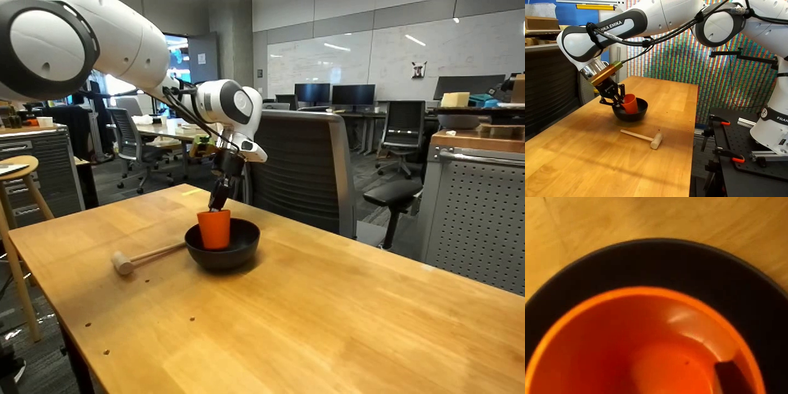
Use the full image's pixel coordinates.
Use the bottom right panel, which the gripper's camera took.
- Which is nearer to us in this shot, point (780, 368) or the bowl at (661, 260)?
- Point (780, 368)
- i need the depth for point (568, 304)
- 22.6 centimeters
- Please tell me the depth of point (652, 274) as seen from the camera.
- 21.1 centimeters
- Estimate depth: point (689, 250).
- 19.4 centimeters
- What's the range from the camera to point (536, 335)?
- 22.6 centimeters
